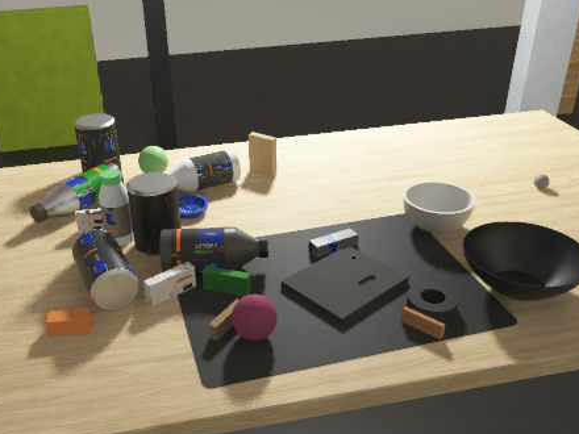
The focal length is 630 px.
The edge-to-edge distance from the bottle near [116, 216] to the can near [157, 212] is 0.9 centimetres.
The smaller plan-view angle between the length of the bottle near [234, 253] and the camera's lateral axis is 5 degrees.
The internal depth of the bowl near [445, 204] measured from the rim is 5.1 centimetres.
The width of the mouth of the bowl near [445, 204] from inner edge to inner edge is 10.0 centimetres.
